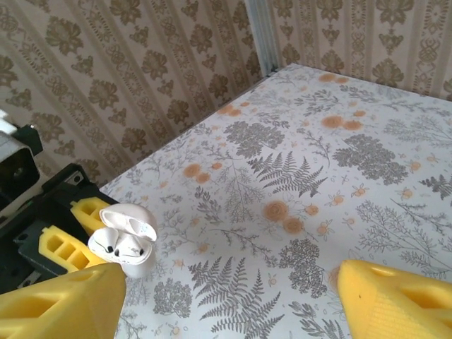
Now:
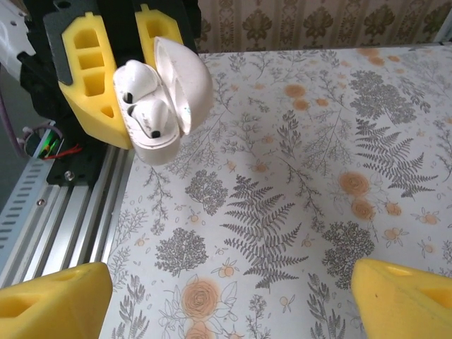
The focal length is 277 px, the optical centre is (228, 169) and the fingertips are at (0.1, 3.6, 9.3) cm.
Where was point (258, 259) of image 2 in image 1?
[246, 324]
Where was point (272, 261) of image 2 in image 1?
[258, 316]
